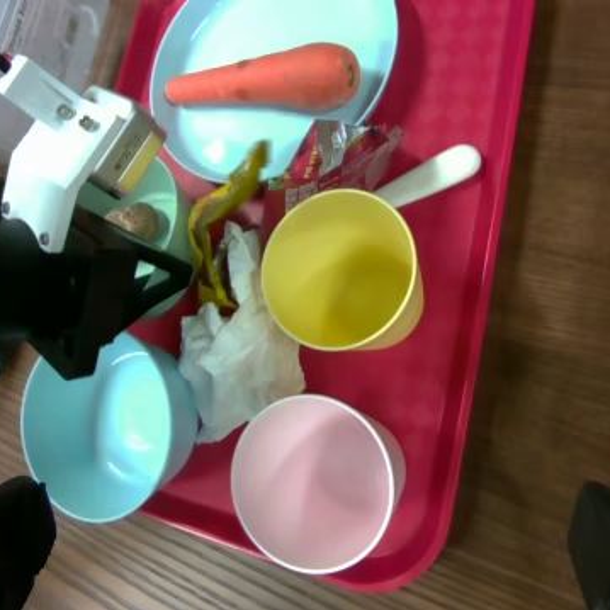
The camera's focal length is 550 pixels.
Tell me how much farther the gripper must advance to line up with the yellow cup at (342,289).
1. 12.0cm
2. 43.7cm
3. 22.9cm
3
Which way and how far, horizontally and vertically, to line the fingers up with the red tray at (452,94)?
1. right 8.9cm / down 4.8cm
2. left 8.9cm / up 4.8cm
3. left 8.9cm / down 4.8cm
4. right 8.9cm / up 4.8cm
4
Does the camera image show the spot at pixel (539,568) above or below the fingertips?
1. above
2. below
2
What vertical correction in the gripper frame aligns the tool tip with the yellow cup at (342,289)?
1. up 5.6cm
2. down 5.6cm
2
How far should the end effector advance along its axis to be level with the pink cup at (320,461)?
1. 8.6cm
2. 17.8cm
2
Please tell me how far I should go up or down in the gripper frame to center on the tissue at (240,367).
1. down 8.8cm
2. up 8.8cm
1
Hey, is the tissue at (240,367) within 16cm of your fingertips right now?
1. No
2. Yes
1
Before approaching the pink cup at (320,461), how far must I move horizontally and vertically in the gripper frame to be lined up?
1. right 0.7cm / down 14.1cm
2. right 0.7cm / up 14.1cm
1
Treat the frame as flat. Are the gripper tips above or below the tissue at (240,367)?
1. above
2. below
2
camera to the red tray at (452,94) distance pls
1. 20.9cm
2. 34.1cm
2
